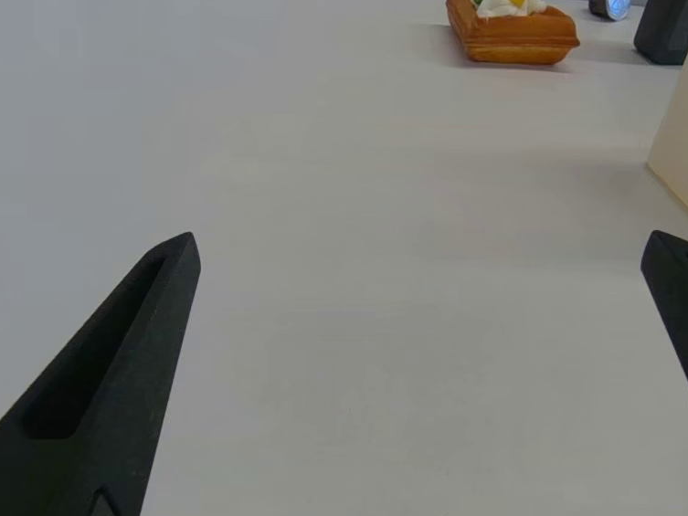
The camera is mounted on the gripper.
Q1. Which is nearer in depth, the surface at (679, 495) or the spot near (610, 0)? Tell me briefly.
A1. The surface at (679, 495) is in front.

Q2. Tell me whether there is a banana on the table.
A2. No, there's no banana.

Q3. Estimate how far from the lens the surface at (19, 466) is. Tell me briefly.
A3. The surface at (19, 466) sits about 7 cm away.

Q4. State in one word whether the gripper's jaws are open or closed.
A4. Open

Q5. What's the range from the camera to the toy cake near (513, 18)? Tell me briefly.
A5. It's 41 cm away.

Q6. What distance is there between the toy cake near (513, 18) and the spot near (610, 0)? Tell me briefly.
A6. About 17 cm.

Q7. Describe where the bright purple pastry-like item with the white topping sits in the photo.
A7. The pastry-like item with the white topping is orange-brown, not purple, and it sits near the top edge, right of centre.

